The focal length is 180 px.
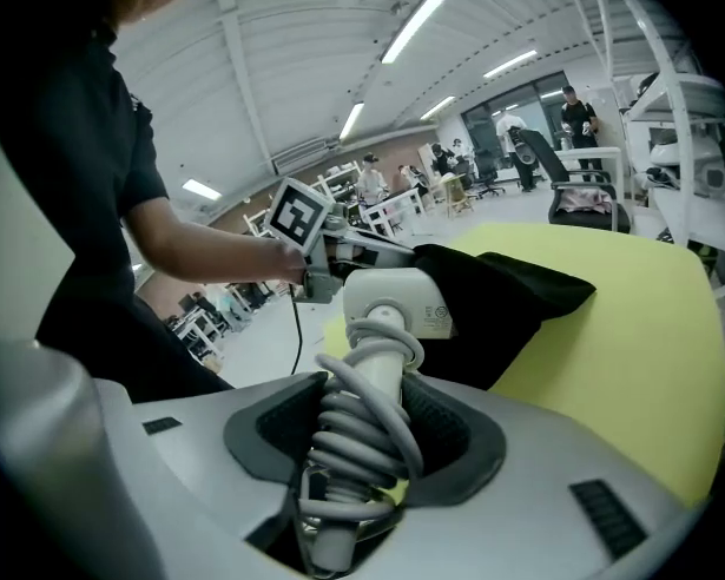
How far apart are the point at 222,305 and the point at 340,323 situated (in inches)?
146.22

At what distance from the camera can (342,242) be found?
21.1 cm

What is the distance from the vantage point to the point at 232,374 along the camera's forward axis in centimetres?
200.4

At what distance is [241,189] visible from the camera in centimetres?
353.2

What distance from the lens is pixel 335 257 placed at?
0.222 metres

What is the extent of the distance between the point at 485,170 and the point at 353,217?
3.546 m

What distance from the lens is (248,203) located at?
11.965ft

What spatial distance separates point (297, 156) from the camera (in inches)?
133.35

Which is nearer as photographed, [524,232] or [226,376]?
[524,232]

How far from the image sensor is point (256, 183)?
364.0 cm

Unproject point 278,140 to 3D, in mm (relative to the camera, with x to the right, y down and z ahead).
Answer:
(-1654, -2912, 2705)

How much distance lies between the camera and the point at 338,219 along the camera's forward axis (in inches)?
8.43

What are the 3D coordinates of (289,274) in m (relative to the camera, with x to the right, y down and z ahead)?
(-0.109, -0.023, 0.254)

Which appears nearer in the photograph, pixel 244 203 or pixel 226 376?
pixel 226 376

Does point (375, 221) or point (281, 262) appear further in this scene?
point (375, 221)

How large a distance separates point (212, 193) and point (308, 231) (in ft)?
12.783

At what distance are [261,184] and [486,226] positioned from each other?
16.097 ft

